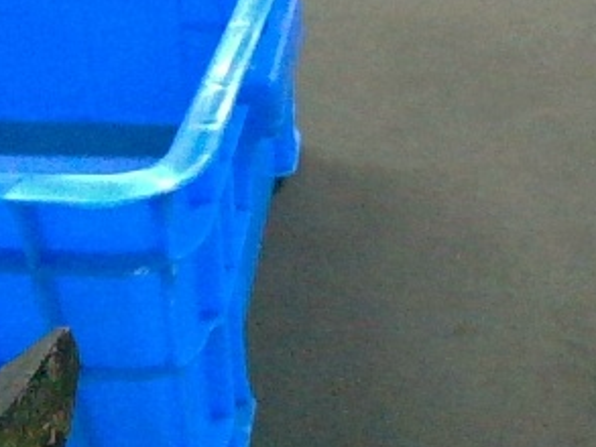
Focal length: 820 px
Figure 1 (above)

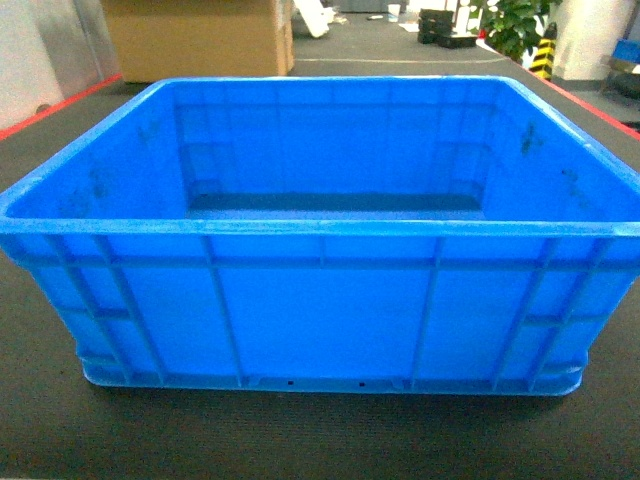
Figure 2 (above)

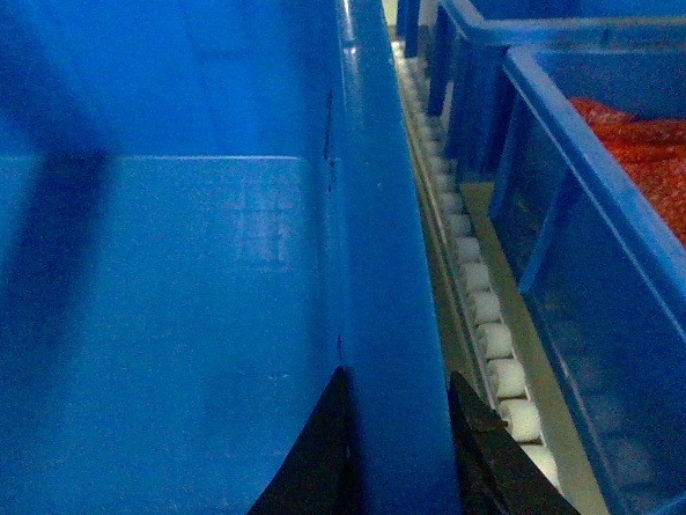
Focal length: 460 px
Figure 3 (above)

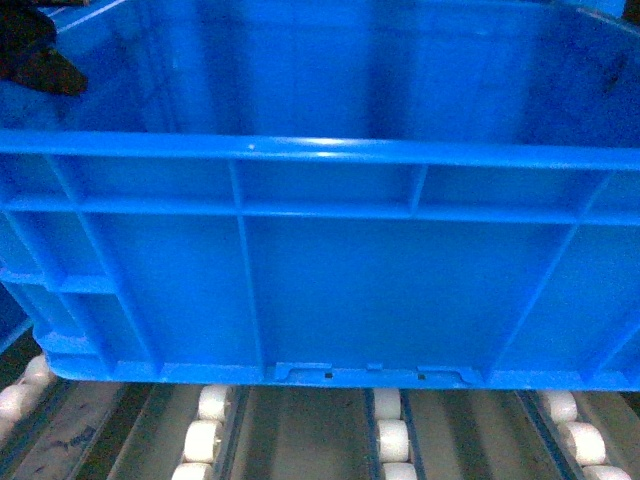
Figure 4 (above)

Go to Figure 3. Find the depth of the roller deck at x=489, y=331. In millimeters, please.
385
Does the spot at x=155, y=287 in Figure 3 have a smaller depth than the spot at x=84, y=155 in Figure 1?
Yes.
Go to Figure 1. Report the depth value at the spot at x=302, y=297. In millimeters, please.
448
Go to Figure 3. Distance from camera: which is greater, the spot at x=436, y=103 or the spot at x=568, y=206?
spot at x=436, y=103
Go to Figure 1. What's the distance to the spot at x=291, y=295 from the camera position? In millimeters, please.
450
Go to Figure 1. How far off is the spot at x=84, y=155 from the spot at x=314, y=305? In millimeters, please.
209
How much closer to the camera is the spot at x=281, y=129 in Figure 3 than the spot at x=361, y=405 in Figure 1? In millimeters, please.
84
